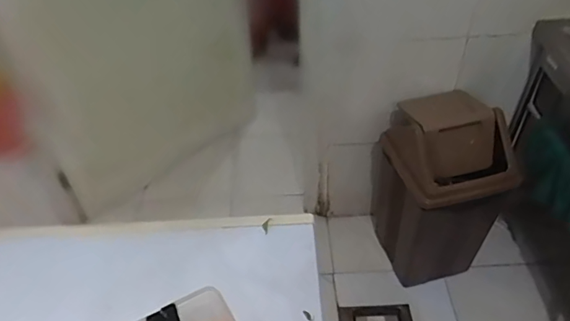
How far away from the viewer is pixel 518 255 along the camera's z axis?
1.74 metres

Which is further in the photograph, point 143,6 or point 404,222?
point 143,6

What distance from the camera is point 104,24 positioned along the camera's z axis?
195.3 centimetres

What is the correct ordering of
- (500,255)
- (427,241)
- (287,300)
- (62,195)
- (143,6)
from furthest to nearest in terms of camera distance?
(62,195)
(143,6)
(500,255)
(427,241)
(287,300)

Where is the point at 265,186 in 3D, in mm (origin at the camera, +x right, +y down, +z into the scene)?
(-84, 113, 2011)

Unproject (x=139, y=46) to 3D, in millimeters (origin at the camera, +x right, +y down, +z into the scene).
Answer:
(-667, -522, 2153)

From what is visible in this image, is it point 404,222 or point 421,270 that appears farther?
point 421,270

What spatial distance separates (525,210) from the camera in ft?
5.03

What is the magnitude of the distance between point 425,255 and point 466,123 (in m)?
0.46

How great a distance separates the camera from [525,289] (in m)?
1.63

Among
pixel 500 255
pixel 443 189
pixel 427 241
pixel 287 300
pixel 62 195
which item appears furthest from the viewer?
pixel 62 195

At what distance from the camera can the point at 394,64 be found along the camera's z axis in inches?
59.45

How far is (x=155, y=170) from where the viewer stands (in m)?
2.37

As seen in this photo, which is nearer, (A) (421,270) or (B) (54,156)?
(A) (421,270)

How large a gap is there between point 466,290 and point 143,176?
5.414 ft

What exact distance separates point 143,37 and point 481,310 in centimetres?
178.0

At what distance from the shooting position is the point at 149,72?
2.20m

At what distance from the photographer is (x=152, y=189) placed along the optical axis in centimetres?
232.7

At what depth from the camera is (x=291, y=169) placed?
1.90m

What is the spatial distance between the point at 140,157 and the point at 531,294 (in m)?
1.86

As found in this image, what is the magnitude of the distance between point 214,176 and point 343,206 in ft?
2.61

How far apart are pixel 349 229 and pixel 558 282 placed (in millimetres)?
746

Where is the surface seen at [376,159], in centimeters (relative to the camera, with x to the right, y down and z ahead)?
(31.4, -0.3, 161.2)
